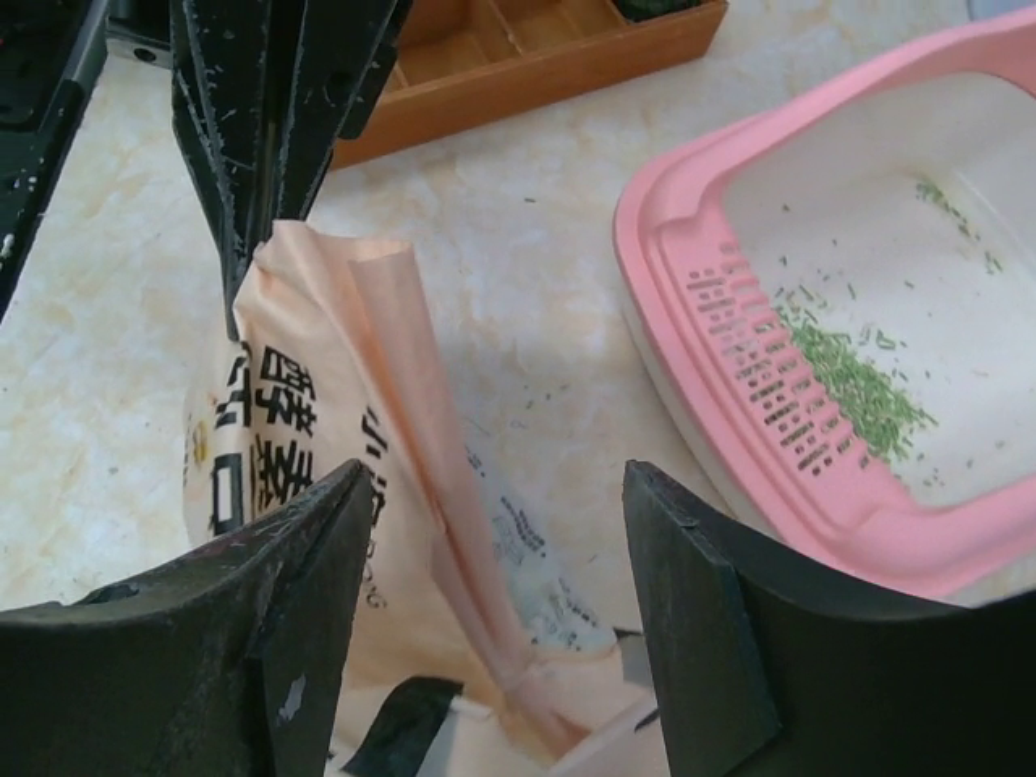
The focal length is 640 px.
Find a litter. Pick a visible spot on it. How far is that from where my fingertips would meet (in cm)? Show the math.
Where the fingertips would meet: pixel (501, 480), depth ≈ 14.9 cm
Litter: pixel (853, 384), depth ≈ 41.7 cm
Forward = object depth − fingertip depth = 41.7 − 14.9 = 26.8 cm
Right of the fingertips ≈ 22.6 cm
Down from the fingertips ≈ -2.6 cm
Distance = √(forward² + right² + down²) = √(26.8² + 22.6² + (-2.6)²) = 35.2 cm
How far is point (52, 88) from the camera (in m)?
0.421
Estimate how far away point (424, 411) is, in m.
0.144
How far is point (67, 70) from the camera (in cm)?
42.9
